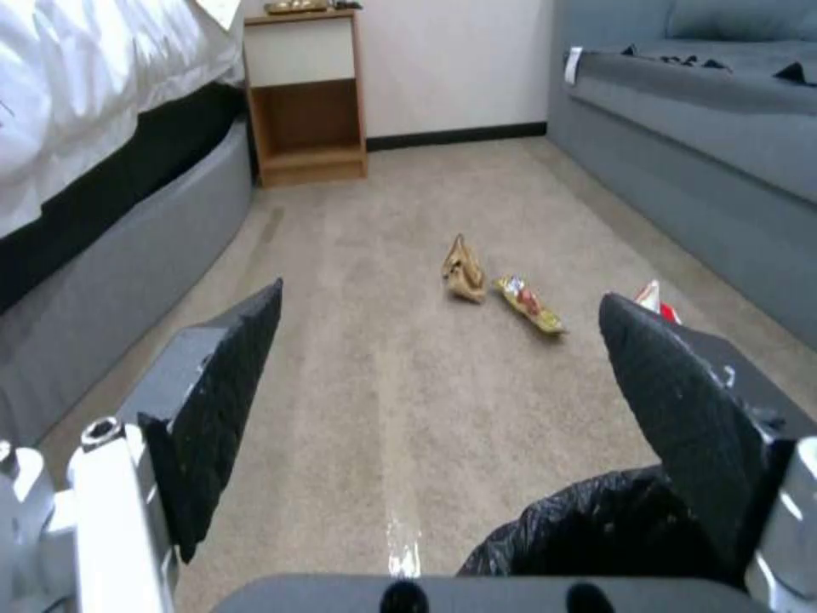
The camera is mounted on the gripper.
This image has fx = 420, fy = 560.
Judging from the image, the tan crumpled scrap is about 5.2 inches long.
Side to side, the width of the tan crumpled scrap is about 3.0 inches.
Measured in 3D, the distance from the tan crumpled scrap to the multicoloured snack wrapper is 6.3 inches.
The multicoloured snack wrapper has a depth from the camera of 33.9 inches.
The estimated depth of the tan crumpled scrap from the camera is 36.9 inches.
